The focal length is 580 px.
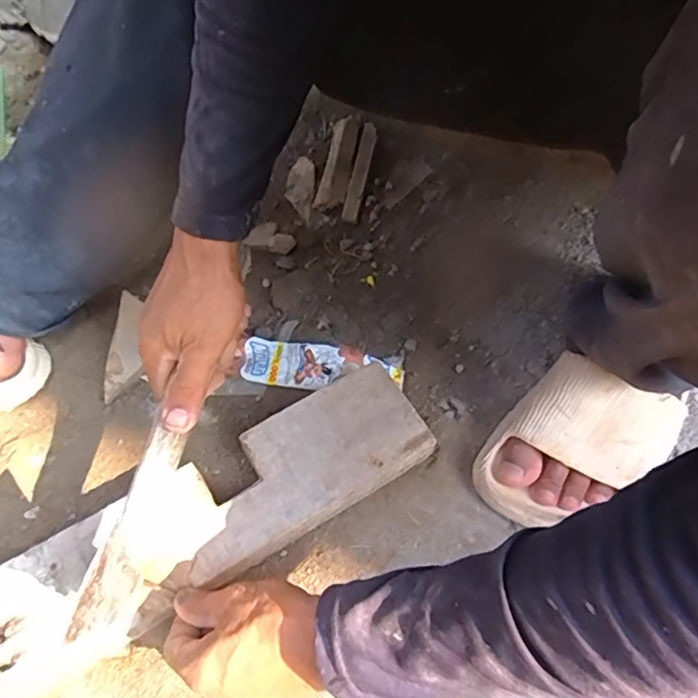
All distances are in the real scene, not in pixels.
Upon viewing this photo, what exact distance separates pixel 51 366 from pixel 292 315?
257 millimetres

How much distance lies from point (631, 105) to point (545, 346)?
21.8 cm

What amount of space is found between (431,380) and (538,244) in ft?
0.649

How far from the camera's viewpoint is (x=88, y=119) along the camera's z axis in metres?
0.463

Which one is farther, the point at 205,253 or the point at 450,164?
the point at 450,164

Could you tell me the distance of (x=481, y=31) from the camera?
46.1cm

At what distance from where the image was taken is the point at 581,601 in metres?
0.256

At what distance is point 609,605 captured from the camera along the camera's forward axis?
24.9 cm

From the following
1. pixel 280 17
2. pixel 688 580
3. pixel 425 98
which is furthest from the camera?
pixel 425 98

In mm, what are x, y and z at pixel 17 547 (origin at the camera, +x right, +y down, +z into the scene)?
(-289, 173, 484)

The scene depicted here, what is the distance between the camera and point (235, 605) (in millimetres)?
370

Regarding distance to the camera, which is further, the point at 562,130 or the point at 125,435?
the point at 125,435

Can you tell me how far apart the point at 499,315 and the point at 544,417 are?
5.73 inches

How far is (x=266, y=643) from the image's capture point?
0.347 meters

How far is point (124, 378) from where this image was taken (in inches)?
22.55

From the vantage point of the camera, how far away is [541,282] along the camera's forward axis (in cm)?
61.6

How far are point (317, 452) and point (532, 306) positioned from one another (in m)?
0.275

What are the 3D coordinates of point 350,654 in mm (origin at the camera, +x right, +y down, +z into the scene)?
(0, 168, 311)

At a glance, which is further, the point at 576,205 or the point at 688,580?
the point at 576,205

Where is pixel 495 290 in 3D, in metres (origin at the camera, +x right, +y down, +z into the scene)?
(0.154, -0.061, 0.621)

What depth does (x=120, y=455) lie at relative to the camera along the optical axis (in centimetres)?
53.0

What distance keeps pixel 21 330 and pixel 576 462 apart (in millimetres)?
518

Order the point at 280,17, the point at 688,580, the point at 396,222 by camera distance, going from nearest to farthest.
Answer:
the point at 688,580
the point at 280,17
the point at 396,222
